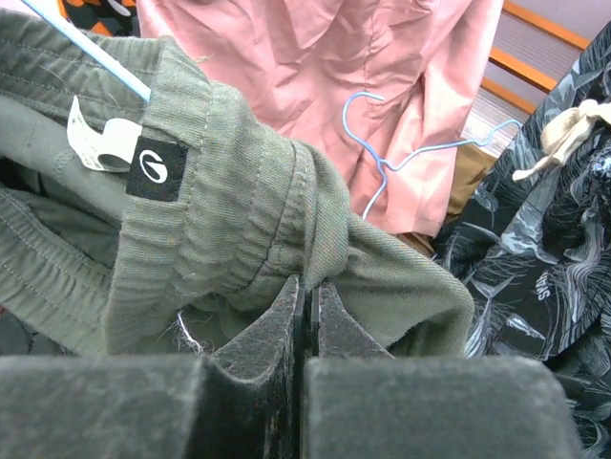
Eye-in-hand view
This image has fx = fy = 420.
(1) Sighting down the gripper, is the white label at (108, 139) within 40 mm of that line? Yes or no?
Solution: no
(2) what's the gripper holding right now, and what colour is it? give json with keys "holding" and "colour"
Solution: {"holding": "garment with an elastic waistband", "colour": "olive green"}
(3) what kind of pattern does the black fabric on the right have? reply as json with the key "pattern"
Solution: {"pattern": "leaf-like print"}
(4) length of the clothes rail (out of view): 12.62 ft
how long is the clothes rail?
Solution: 12.62 ft
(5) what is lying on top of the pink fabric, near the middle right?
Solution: a light blue wire hanger hook
